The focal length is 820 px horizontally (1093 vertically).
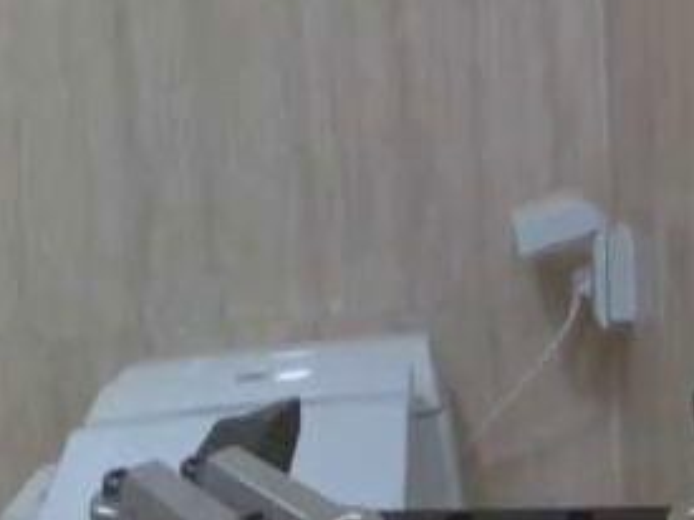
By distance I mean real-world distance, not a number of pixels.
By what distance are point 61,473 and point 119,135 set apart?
0.437m

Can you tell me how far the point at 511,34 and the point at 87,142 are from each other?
2.094ft

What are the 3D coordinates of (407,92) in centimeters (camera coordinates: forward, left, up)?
(120.1, -9.1, 18.9)

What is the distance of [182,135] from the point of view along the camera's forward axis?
124.0cm

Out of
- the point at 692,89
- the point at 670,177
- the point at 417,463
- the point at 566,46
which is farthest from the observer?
the point at 566,46

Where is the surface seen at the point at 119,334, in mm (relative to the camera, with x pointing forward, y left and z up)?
(1277, 332, -79)

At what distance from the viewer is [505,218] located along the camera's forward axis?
1205 mm

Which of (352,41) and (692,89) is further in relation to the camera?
(352,41)

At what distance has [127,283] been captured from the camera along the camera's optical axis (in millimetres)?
1270

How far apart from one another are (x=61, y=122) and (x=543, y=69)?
71.5 cm

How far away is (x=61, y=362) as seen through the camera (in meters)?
1.287

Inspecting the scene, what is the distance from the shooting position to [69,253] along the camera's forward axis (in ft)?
4.181

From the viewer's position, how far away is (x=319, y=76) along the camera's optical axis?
3.973 ft

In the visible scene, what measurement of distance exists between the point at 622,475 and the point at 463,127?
1.507 feet

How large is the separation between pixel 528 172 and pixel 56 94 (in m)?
0.702

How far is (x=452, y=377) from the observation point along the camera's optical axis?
1.234m

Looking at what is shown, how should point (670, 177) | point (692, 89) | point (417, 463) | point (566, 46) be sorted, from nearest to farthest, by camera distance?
point (692, 89) < point (670, 177) < point (417, 463) < point (566, 46)

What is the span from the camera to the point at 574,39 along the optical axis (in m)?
1.163

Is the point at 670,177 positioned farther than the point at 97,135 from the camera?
No

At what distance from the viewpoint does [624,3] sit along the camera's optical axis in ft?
3.295

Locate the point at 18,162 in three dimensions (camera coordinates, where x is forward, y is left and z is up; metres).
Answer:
(1.270, 0.478, 0.112)

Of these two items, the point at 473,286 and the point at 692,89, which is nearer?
the point at 692,89

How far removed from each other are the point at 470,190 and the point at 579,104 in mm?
189
